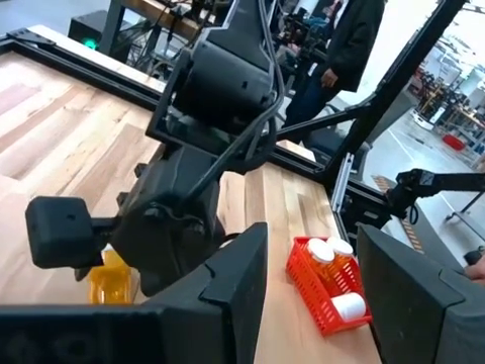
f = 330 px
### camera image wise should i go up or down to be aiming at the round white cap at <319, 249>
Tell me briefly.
Nudge it down.

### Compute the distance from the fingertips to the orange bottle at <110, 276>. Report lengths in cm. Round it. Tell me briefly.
It's 31 cm.

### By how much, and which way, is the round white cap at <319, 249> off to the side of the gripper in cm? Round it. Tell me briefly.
Probably 4 cm to the right.

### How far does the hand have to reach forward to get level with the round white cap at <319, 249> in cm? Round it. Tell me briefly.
34 cm in the pointing direction.

